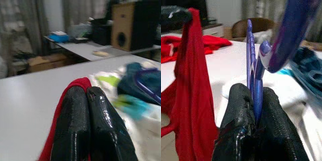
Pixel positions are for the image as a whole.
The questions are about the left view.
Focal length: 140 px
does the surface at 126,6 sit closer to the lens than the surface at 117,96 does
A) No
B) Yes
A
Is the distance from the camera to the red cloth at 82,82 greater than the distance to the surface at 129,85?
A) No
B) Yes
A
Measure the surface at 92,142 to the red cloth at 82,82, straight line.
A) 8.1 cm
B) 4.6 cm
B
How far off is the surface at 126,6 from the surface at 131,150?
A) 110.8 cm
B) 187.5 cm
A
What's the distance from my viewpoint to the surface at 92,142?
A) 9.1 cm
B) 13.2 cm
C) 4.3 cm
D) 6.2 cm
D
At what distance from the camera does the surface at 130,107 appear?
A) 58.6 cm
B) 30.3 cm
B
Distance from camera: which is greater, the surface at 101,63 or the surface at 131,150?
A) the surface at 101,63
B) the surface at 131,150
A
